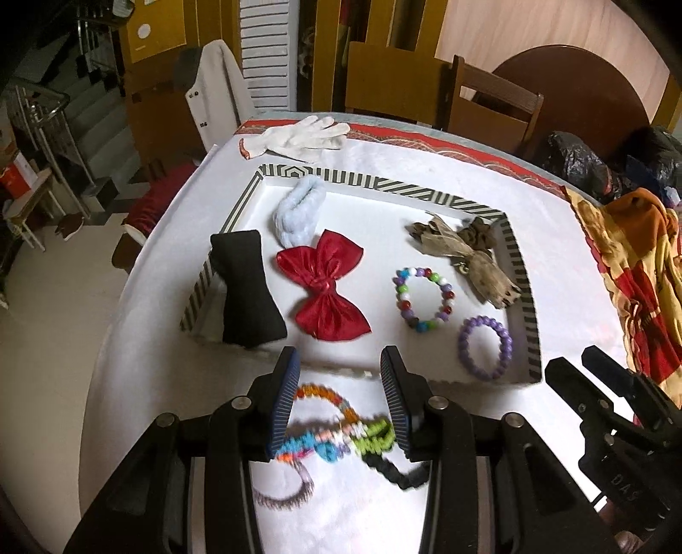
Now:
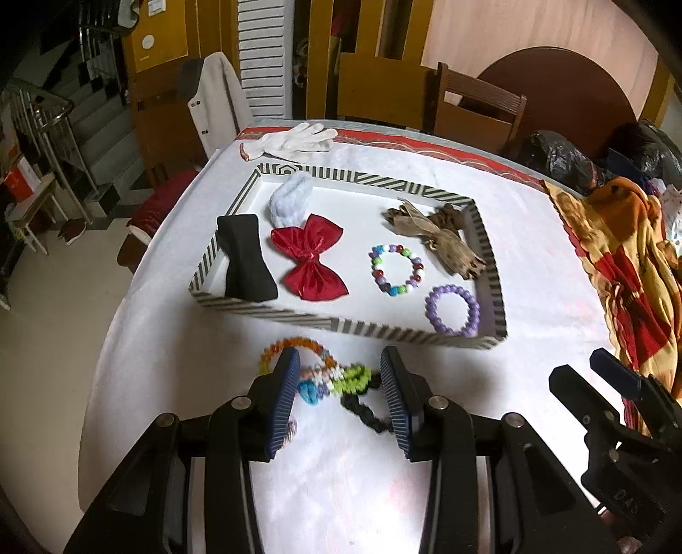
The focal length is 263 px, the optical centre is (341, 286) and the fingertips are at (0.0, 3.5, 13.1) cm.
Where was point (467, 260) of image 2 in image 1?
[502, 288]
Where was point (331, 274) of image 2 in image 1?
[350, 307]
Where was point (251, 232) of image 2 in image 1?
[252, 254]
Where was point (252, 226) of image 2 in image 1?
[254, 245]
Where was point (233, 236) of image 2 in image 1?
[230, 260]
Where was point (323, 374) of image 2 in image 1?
[344, 433]
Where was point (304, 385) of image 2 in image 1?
[322, 445]
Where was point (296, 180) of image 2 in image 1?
[305, 186]
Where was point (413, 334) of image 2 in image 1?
[448, 384]
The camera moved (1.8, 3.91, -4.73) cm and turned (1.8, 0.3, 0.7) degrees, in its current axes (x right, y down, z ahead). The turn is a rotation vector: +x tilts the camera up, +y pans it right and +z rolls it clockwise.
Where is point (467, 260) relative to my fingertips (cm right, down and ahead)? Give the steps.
In image 1: (502, 288)
Lens distortion: too large to triangulate
Estimated depth ≈ 28.2 cm
Right of the camera ≈ 14.8 cm
Down from the camera ≈ -3.0 cm
Offset = (right, down, depth) - fingertips = (14.8, -3.0, 28.2) - (0.0, 3.5, 13.1) = (14.8, -6.5, 15.1) cm
Would the fingertips close on that exact spot? no
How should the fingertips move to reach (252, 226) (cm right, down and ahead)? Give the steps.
In image 1: (254, 245)
Lens distortion: too large to triangulate
Estimated depth ≈ 27.9 cm
Right of the camera ≈ -10.0 cm
Down from the camera ≈ -6.8 cm
Offset = (right, down, depth) - fingertips = (-10.0, -6.8, 27.9) - (0.0, 3.5, 13.1) = (-10.0, -10.3, 14.8) cm
Would the fingertips close on that exact spot? no
